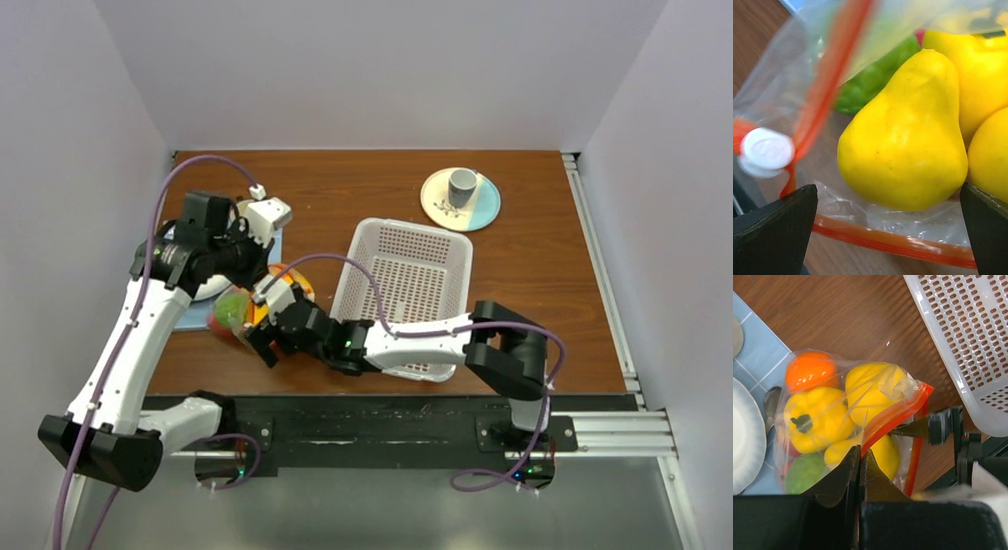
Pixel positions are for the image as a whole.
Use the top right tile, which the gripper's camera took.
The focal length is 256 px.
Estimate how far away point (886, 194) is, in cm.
13.0
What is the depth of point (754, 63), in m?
0.300
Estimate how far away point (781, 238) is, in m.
0.104
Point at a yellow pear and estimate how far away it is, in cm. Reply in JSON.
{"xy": [901, 136], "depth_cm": 12.0}
